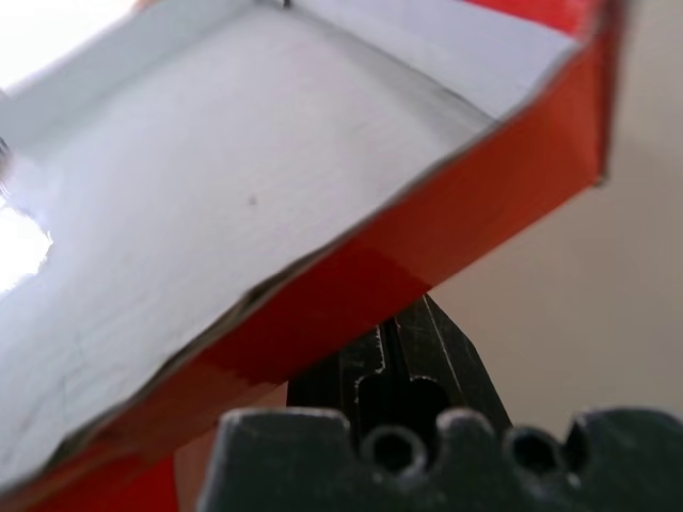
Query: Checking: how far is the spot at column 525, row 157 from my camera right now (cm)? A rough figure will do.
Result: 10 centimetres.
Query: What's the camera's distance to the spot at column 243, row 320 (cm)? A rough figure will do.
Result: 8 centimetres.
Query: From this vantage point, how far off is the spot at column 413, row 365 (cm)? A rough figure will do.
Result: 7 centimetres.
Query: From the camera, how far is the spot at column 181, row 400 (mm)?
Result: 89 millimetres.
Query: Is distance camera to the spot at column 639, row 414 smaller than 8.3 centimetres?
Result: Yes.
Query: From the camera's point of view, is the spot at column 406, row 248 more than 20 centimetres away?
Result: No.
